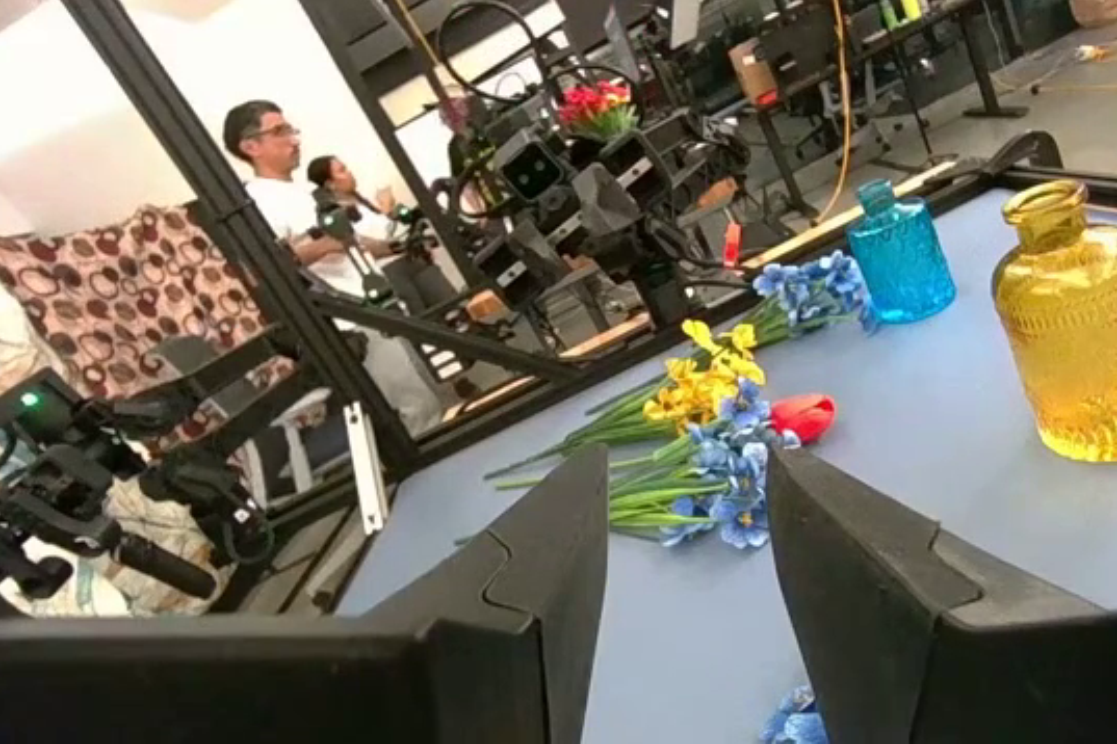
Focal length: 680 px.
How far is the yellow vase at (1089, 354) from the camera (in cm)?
31.7
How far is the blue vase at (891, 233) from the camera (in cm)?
52.6
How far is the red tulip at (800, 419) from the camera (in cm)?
43.2
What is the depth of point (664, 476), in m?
0.48
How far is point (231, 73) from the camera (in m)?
3.21
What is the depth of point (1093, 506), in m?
0.30
